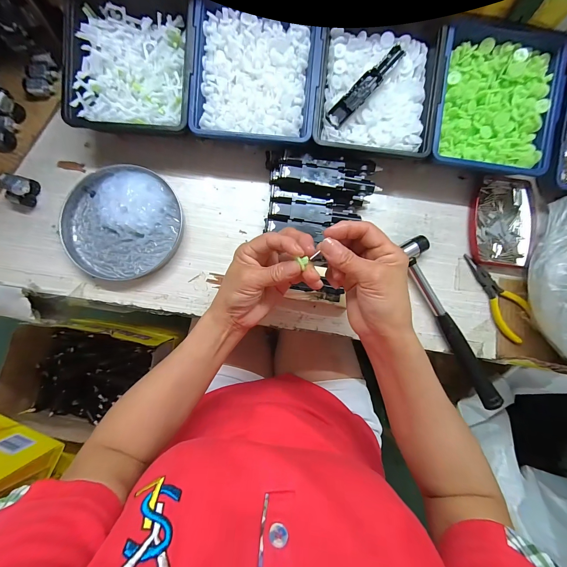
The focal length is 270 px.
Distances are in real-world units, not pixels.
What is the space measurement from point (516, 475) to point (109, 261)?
2.183 feet

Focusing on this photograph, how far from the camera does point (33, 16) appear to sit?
0.347 metres

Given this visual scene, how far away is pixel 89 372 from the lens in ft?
2.261

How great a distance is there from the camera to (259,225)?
1.198 ft

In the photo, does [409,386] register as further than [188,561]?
Yes

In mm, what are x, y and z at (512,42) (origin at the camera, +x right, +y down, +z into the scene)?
(273, -288, 326)

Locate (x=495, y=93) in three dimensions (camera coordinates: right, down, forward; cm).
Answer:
(26.6, -23.8, 34.4)

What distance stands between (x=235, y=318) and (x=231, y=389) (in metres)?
0.191

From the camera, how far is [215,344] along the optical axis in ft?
0.920

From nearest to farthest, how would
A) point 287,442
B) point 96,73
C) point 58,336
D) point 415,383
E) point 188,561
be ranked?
point 188,561, point 415,383, point 287,442, point 96,73, point 58,336

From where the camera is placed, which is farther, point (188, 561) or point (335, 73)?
point (335, 73)

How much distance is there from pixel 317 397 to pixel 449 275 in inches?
9.95

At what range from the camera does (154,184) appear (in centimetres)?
34.9

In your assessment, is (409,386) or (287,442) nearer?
(409,386)

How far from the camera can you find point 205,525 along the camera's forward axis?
179 mm

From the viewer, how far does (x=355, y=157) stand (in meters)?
0.340

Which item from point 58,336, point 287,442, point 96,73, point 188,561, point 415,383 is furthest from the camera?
point 58,336

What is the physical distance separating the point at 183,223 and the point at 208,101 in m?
0.149

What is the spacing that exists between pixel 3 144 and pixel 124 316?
2.622 ft

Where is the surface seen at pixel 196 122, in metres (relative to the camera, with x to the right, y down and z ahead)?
(-0.103, -0.189, 0.322)

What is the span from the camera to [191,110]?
0.320m

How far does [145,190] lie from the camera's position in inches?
13.61

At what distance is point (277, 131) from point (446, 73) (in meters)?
0.213
